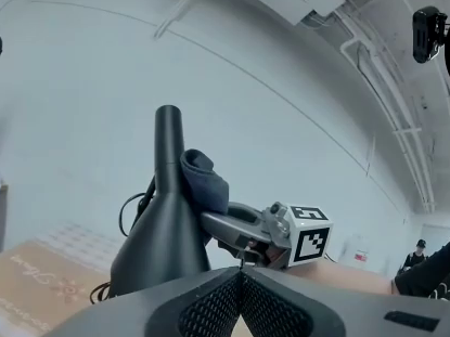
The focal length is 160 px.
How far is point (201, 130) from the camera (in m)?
1.014
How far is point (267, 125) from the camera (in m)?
1.216
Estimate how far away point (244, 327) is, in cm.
48.6
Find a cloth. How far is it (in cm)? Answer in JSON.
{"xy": [209, 189], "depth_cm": 20.0}
